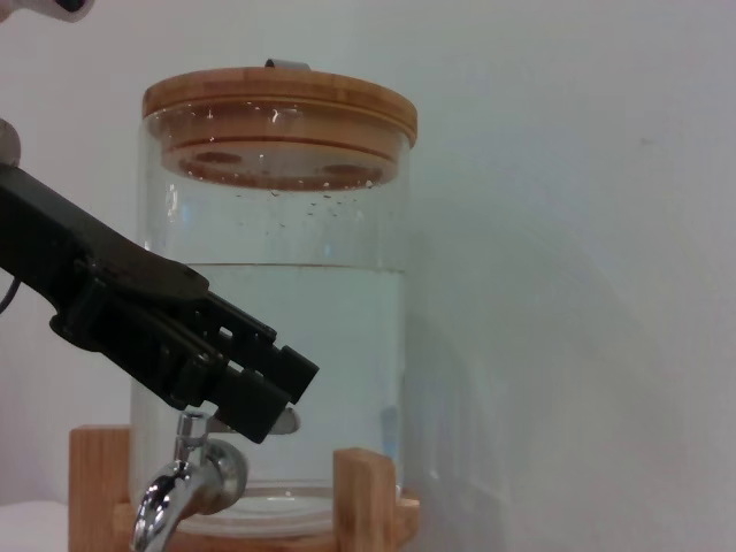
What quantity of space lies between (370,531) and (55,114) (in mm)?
632

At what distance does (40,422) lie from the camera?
0.768 m

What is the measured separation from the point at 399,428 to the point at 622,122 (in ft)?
0.727

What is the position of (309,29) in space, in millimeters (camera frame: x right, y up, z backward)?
(-53, 199, -558)

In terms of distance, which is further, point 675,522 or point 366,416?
point 675,522

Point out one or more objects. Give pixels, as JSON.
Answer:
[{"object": "glass jar", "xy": [345, 334]}]

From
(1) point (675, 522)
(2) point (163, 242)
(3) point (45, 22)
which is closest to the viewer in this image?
(2) point (163, 242)

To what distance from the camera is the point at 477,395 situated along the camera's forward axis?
0.463m

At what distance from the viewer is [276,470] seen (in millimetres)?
333

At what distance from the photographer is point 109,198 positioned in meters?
0.699

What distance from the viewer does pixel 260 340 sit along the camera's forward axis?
301 millimetres

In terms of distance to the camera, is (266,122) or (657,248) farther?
(657,248)

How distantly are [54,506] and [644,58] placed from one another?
702mm

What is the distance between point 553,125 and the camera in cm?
43.7

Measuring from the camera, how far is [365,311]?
13.76 inches

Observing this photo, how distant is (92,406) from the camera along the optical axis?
715mm

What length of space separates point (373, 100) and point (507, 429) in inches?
9.10

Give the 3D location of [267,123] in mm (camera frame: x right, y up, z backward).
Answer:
(-52, 74, -332)
